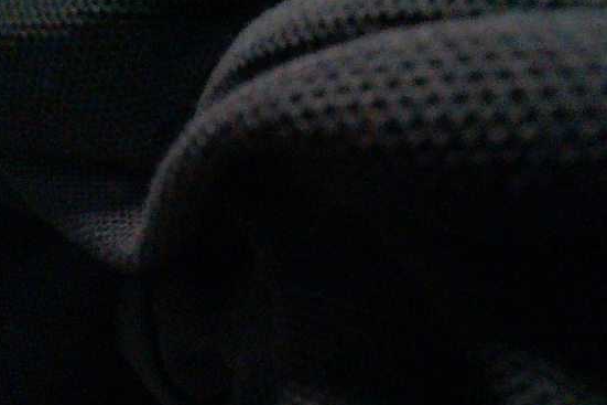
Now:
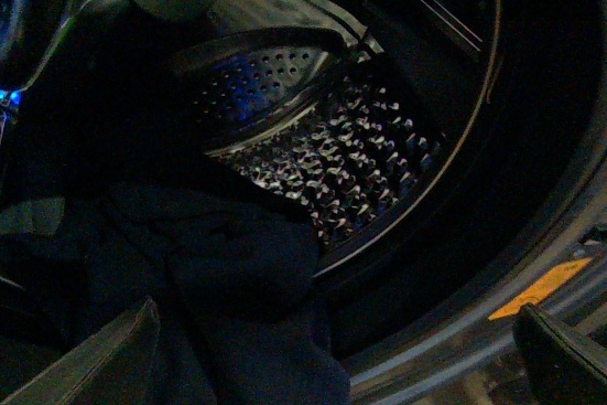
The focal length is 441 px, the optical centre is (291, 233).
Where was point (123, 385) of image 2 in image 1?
on the gripper
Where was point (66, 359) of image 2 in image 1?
on the gripper
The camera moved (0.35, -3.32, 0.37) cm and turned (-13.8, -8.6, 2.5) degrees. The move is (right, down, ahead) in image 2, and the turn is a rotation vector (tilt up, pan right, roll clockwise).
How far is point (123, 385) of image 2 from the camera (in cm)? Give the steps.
Match in image 1: it moves with the camera, so can't triangulate
Depth ≈ 8.5 cm
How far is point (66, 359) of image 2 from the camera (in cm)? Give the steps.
Match in image 1: it moves with the camera, so can't triangulate
Depth ≈ 7.8 cm
